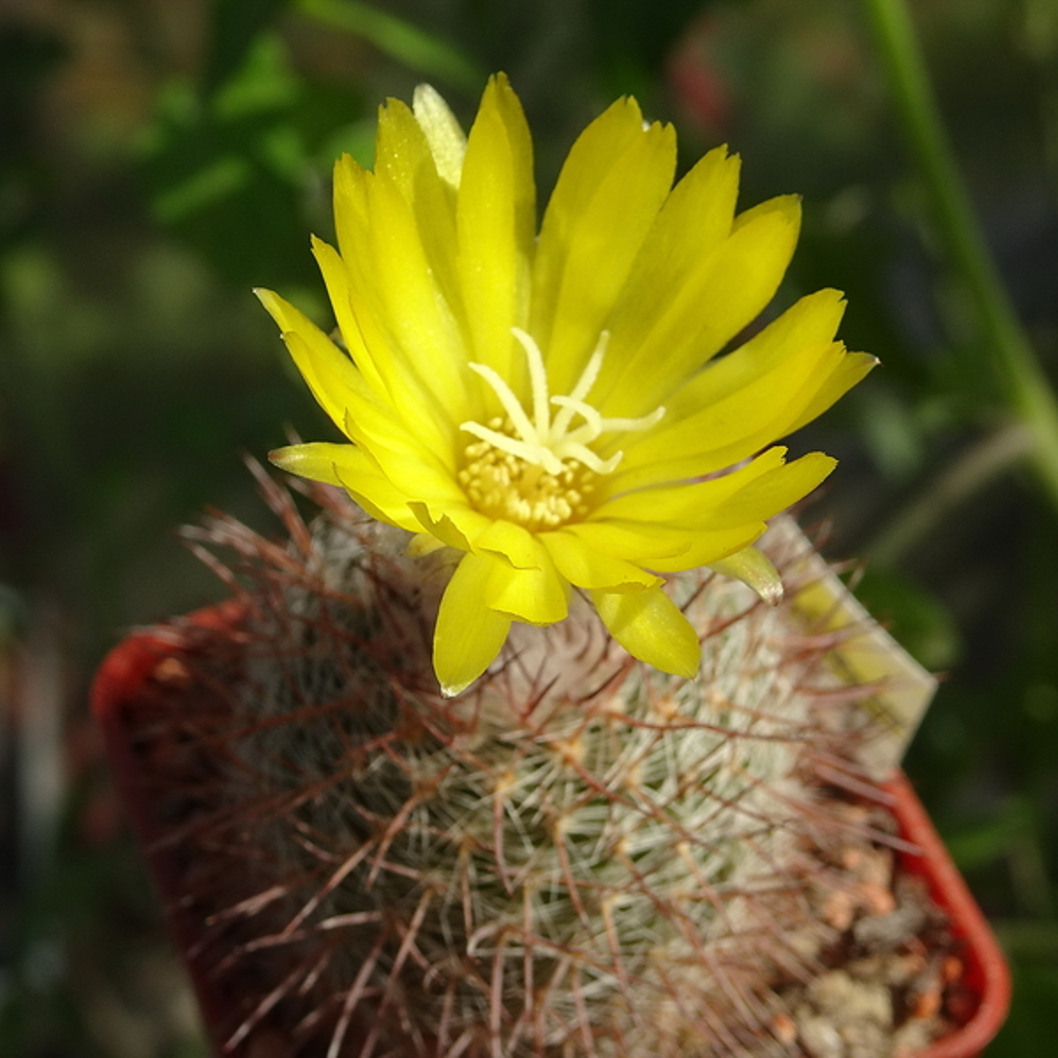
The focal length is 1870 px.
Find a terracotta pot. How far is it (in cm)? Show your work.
Location: (156, 679)
Opposite edges: (113, 764), (1002, 954)
Size in the image = √((1002 − 113)² + (954 − 764)²) = 909 px
Actual size ≈ 6.3 cm
Distance = focal length × actual size / size in the image = 1870 × 6.3 / 909 = 13.0 cm
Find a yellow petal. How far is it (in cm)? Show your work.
Location: (496, 230)
Opposite edges: (496, 409), (499, 74)
Size in the image = √((499 − 496)² + (409 − 74)²) = 335 px
Actual size ≈ 1.8 cm
Distance = focal length × actual size / size in the image = 1870 × 1.8 / 335 = 10.0 cm
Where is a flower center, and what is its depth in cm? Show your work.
Location: (542, 447)
Opposite edges: (492, 515), (609, 334)
Size in the image = √((609 − 492)² + (515 − 334)²) = 216 px
Actual size ≈ 1.2 cm
Distance = focal length × actual size / size in the image = 1870 × 1.2 / 216 = 10.4 cm
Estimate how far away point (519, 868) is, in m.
0.106
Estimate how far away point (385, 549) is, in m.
0.105
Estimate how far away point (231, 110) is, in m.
0.133
